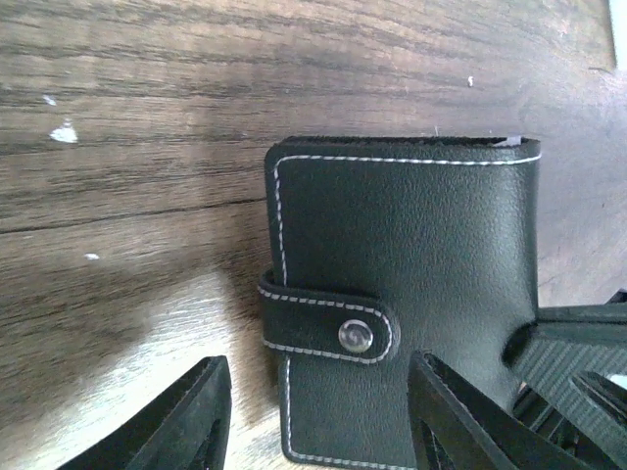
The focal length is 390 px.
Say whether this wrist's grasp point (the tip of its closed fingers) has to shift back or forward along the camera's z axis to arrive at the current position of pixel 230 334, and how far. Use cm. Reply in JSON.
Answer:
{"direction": "forward", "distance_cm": 3.1}

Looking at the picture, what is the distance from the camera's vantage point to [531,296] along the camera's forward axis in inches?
4.09

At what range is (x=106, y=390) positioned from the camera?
103mm

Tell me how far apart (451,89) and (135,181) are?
0.528 feet

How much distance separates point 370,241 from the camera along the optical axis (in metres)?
0.097

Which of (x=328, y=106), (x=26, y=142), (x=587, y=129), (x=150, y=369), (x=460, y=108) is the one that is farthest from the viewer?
(x=587, y=129)

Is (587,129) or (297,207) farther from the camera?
(587,129)

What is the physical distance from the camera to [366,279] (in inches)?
3.94

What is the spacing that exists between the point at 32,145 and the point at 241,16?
7.0cm

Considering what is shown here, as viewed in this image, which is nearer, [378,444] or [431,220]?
[431,220]

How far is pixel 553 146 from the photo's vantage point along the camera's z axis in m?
0.291

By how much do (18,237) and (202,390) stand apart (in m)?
0.057

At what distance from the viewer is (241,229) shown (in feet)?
0.409

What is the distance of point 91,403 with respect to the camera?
0.331 feet

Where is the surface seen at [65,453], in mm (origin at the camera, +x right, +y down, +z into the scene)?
(-65, 56, 98)

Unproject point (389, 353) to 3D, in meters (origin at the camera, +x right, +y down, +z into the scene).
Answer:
(0.019, 0.031, 0.102)

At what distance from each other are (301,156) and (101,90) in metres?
0.053

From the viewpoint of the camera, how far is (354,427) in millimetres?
116

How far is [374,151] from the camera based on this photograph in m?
0.092

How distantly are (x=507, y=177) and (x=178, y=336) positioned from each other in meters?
0.100

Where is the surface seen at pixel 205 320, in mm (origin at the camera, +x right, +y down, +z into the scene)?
(-35, 26, 120)

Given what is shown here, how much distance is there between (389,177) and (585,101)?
13.21 inches

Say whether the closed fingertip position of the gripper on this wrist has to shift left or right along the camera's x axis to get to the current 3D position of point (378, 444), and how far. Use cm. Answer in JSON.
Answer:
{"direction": "right", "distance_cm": 1.8}

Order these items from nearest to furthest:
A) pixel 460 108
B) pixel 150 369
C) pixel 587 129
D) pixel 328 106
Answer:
1. pixel 150 369
2. pixel 328 106
3. pixel 460 108
4. pixel 587 129

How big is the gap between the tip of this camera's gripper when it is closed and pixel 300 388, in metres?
0.023

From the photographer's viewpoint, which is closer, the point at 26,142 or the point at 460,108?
the point at 26,142

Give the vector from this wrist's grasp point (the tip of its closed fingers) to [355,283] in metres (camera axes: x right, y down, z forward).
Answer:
(0.009, -0.023, 0.006)
